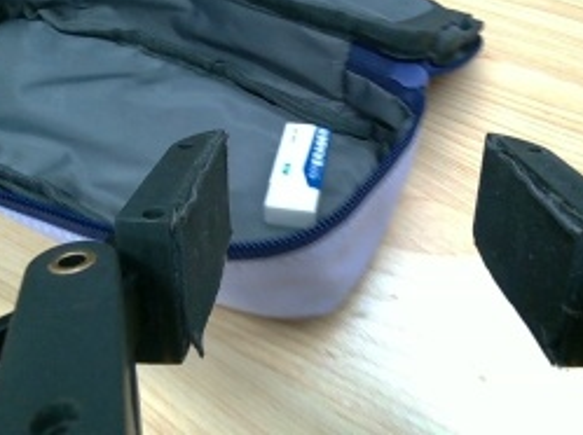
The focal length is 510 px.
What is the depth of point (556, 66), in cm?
25.1
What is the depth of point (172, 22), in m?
0.236
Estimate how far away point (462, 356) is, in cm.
16.1
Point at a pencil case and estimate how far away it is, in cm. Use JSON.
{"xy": [26, 61], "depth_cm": 23.0}
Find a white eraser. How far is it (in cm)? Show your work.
Position in the image: (291, 195)
Opposite edges: (273, 171), (321, 180)
Apparent span = sqrt((321 - 273)^2 + (180 - 171)^2) = 49 px
Real span: about 1.7 cm
Distance = focal length * real span / apparent span = 510 * 1.7 / 49 = 17.7 cm
